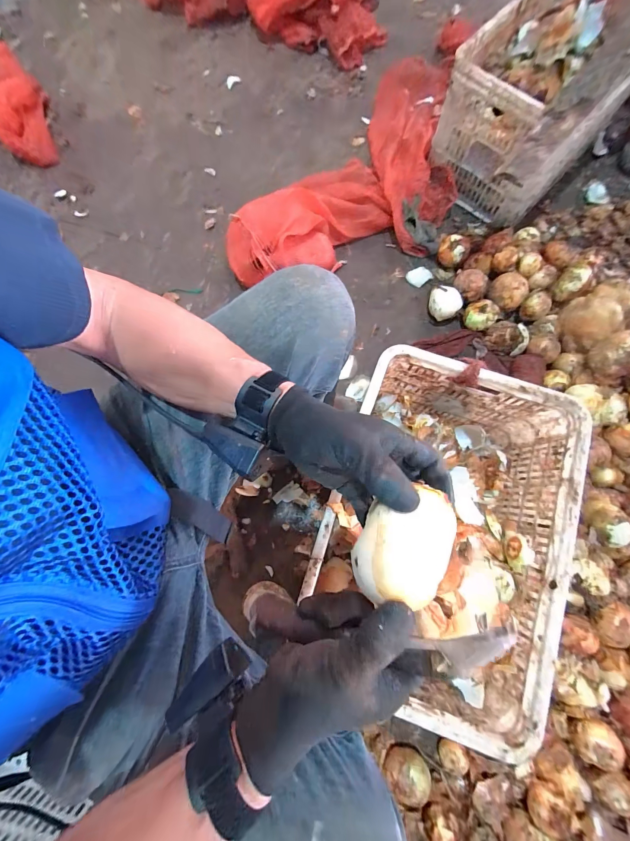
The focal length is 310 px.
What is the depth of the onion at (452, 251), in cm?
88.6
